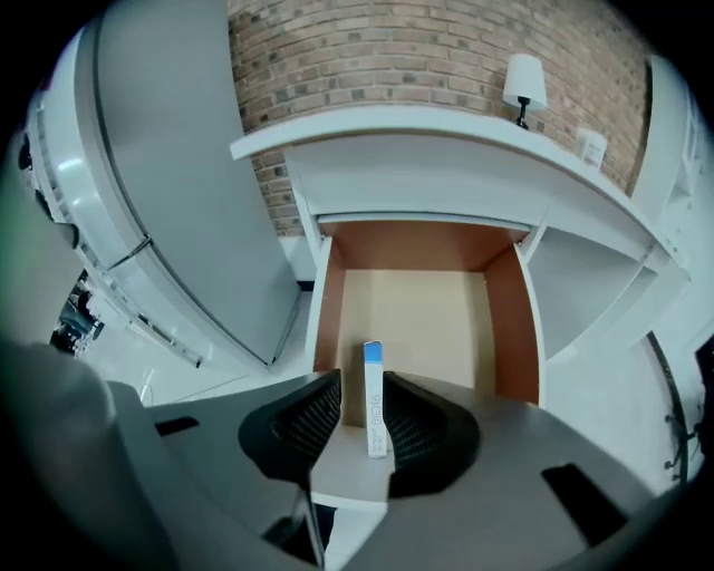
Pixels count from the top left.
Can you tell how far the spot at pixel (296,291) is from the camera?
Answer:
approx. 41.3 inches
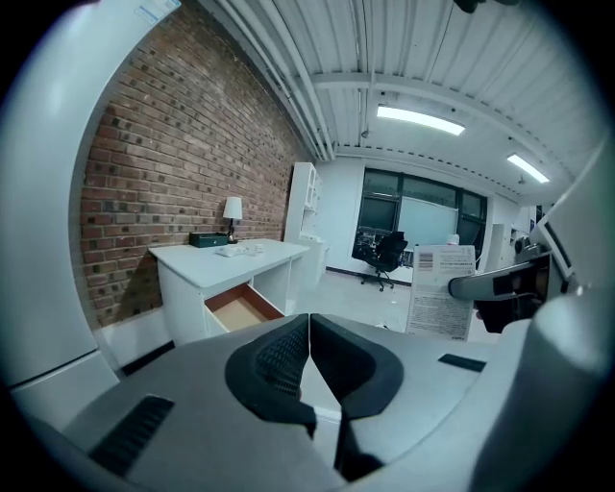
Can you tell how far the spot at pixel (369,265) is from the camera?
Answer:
approx. 136.0 inches
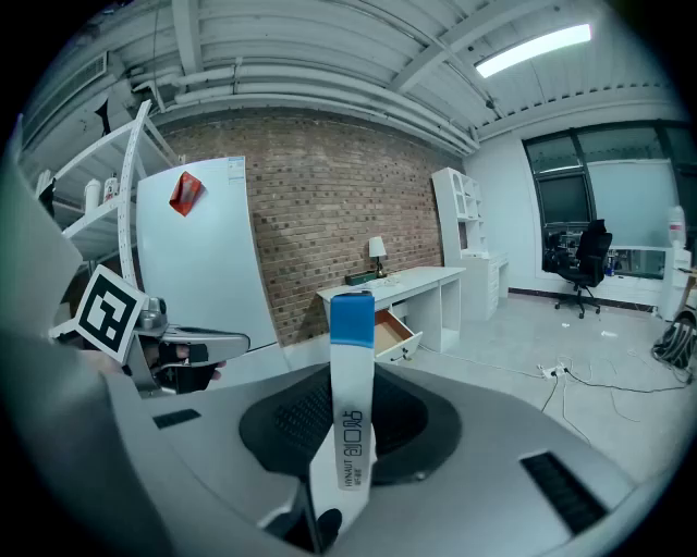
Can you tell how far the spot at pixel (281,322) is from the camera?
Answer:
approx. 52.7 inches
